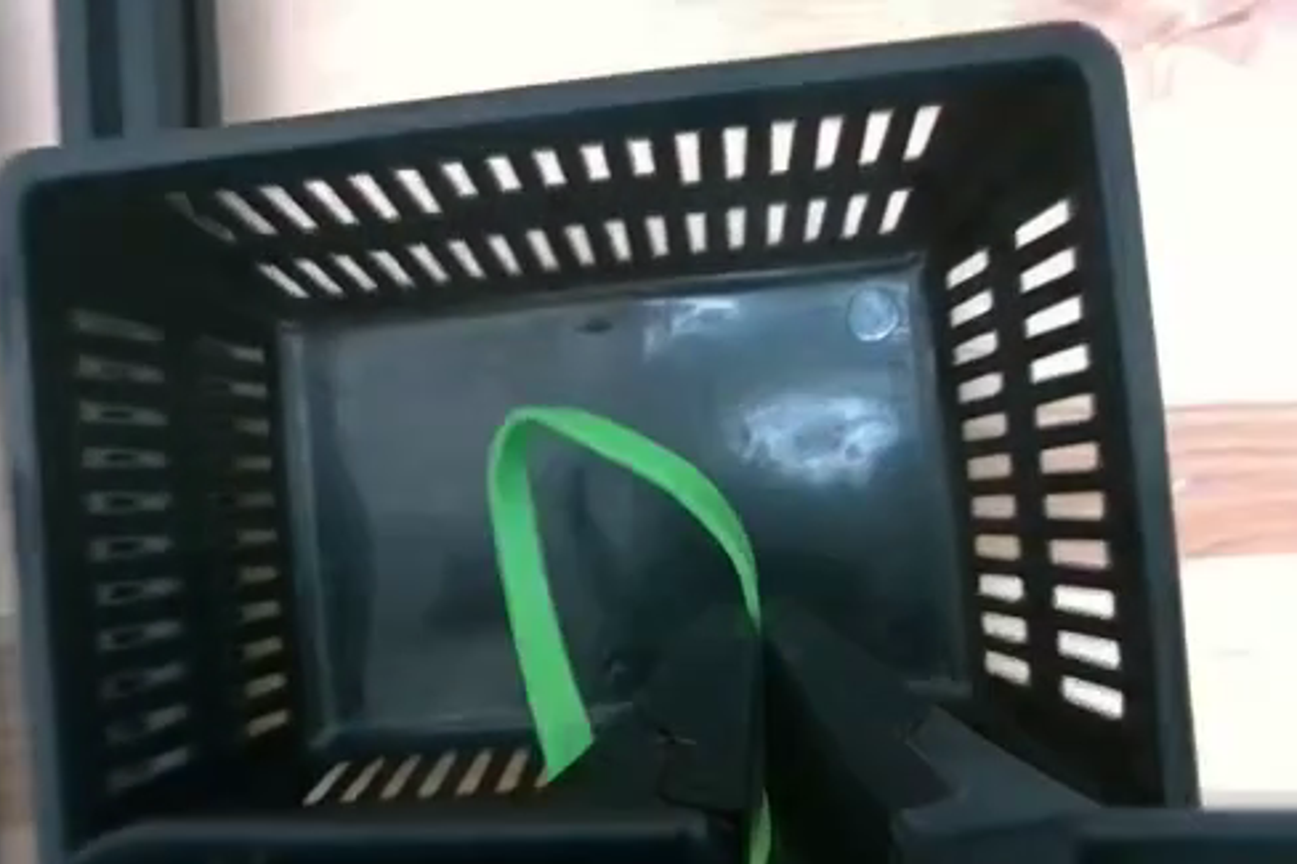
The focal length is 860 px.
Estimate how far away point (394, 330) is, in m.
0.17
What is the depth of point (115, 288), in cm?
14.6
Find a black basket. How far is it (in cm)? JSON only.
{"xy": [785, 256], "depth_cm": 16.6}
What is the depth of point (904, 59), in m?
0.12
